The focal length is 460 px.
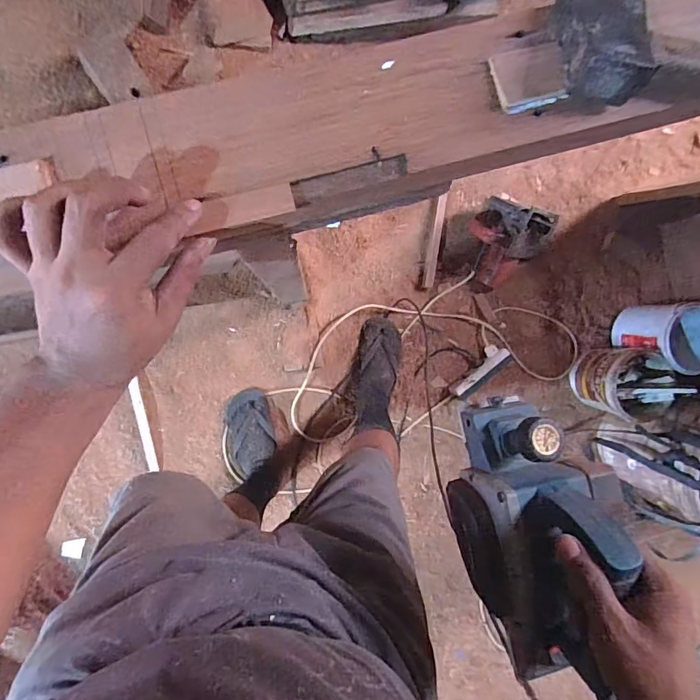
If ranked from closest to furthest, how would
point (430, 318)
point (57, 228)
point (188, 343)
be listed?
1. point (57, 228)
2. point (188, 343)
3. point (430, 318)

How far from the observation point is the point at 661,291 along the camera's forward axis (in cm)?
128.7

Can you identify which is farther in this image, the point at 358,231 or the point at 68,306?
the point at 358,231

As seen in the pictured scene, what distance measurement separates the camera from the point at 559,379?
1.349 metres

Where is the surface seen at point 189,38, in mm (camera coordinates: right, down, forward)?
(-299, -581, 867)

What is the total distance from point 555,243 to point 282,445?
35.00 inches

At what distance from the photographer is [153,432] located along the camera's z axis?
1.161 meters

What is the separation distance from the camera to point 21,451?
285 mm

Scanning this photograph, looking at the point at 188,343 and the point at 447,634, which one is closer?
the point at 188,343

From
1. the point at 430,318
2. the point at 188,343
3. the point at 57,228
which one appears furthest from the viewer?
the point at 430,318

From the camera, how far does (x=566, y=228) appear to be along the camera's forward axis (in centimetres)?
122.5

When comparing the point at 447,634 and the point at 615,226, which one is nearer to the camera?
the point at 615,226

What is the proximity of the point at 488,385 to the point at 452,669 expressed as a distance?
2.762 feet

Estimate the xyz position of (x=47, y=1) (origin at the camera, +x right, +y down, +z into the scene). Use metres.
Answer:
(-0.521, -0.600, 0.800)

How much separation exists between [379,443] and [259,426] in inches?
14.95

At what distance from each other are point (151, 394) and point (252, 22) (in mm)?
843

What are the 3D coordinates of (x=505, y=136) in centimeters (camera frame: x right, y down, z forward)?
(12.2, -16.6, 36.3)

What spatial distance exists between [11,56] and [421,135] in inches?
34.28

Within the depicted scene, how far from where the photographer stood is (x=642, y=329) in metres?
1.233

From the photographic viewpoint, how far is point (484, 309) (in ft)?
4.216

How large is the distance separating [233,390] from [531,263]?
0.850 m

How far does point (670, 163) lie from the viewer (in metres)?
1.335

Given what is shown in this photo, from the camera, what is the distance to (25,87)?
0.834 meters
